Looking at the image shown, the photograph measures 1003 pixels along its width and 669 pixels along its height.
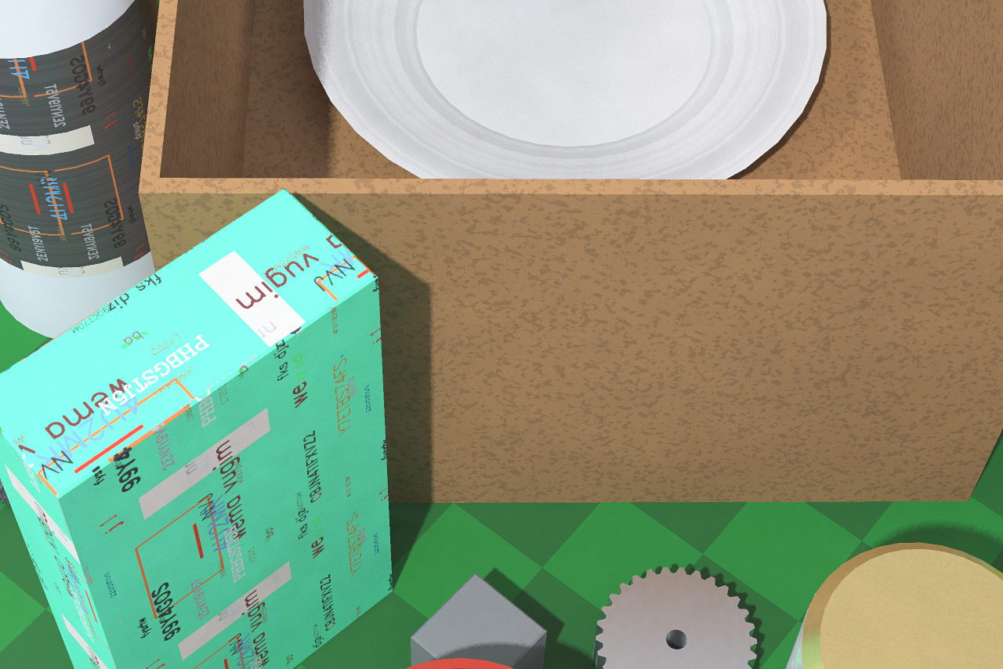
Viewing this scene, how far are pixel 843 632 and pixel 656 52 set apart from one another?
325 mm

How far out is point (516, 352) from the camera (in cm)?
56.9

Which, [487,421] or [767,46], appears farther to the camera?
[767,46]

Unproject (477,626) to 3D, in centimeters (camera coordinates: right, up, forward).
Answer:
(-0.7, -9.0, 58.9)

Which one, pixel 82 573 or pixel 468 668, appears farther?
pixel 468 668

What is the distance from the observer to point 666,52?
75.3cm

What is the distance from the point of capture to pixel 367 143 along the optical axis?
728mm

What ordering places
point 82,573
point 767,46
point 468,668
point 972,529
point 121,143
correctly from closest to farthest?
1. point 82,573
2. point 468,668
3. point 121,143
4. point 972,529
5. point 767,46

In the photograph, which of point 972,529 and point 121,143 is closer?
point 121,143

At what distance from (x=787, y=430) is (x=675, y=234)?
115 mm

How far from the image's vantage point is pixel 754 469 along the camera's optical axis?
631 mm

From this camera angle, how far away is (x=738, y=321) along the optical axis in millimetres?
558

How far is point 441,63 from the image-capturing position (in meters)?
0.746

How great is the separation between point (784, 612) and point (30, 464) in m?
0.279

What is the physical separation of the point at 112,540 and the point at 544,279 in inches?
5.65

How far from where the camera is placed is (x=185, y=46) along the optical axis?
55.7cm

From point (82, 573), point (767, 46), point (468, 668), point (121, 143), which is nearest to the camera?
point (82, 573)

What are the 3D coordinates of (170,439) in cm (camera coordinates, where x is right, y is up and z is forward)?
(-8.0, -2.5, 45.9)

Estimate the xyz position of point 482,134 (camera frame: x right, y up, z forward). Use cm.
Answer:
(-0.7, 7.6, 72.5)

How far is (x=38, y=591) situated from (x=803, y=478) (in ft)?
0.837

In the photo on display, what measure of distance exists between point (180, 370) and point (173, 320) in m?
0.015

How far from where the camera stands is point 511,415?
23.60 inches

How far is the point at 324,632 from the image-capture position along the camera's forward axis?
60.9cm
